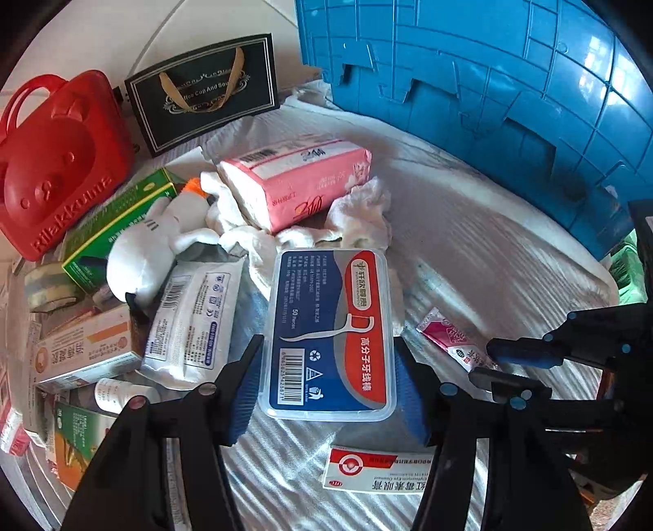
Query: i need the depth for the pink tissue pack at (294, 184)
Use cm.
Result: Approx. 17.3 centimeters.
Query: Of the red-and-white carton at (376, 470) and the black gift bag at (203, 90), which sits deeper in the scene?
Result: The black gift bag.
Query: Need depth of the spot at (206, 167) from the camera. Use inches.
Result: Approx. 10.0 inches.
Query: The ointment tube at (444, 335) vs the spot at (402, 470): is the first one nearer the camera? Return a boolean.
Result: False
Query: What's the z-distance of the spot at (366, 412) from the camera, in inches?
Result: Approx. 3.4 inches.
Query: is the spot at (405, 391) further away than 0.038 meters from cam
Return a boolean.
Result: True
